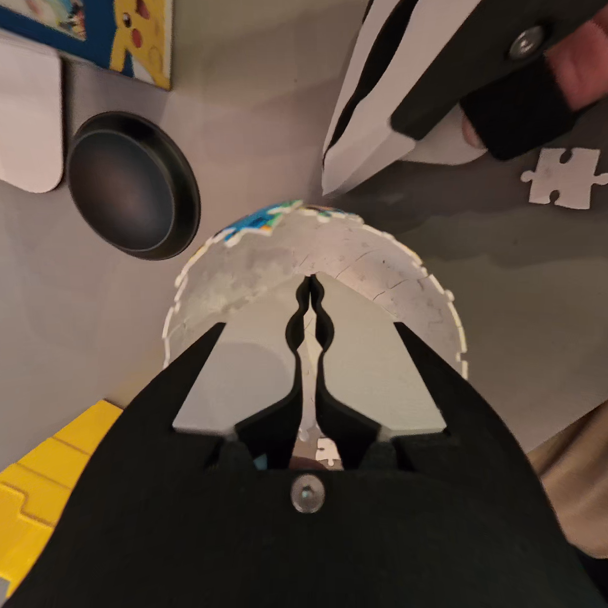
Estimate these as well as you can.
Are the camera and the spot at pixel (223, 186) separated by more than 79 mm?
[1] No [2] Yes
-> 2
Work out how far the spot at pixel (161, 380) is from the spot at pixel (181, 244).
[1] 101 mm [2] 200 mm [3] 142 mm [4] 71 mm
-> 3
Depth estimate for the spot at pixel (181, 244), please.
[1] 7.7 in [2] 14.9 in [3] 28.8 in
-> 1
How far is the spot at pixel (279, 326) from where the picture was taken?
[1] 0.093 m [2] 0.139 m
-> 1
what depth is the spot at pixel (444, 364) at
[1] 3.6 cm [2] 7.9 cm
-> 2
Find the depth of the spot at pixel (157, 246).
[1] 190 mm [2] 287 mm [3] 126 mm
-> 1
